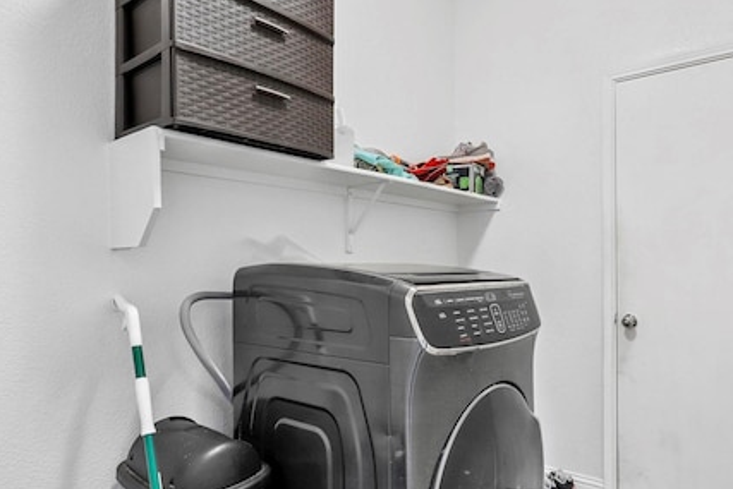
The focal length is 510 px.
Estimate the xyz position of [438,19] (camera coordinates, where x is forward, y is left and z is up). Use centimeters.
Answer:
(286, -42, 126)

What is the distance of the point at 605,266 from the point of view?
91.7 inches

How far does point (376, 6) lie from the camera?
97.2 inches

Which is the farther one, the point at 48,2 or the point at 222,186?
the point at 222,186

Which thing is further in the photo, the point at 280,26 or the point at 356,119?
the point at 356,119

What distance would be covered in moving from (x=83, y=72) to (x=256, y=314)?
81cm

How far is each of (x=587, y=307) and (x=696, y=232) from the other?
1.96 ft

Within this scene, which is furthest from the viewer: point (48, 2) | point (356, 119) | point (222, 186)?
point (356, 119)

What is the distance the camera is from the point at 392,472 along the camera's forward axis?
1.13m

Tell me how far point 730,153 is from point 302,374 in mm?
1952

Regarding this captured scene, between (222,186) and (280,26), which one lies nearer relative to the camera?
(280,26)

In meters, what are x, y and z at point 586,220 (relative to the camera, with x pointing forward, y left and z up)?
(2.42, -1.09, 0.12)

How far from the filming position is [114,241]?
1474 millimetres

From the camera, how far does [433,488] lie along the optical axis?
3.83ft

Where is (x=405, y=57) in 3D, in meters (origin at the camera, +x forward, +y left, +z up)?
(2.63, -0.21, 0.96)

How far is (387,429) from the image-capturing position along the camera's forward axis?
3.76 feet

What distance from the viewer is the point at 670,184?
7.09 feet

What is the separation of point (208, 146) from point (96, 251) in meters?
0.42

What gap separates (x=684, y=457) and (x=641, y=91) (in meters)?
1.66

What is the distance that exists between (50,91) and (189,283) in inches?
24.9

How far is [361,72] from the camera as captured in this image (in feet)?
7.78

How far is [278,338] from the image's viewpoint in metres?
1.44

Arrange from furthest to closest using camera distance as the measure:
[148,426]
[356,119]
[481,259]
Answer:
[481,259], [356,119], [148,426]
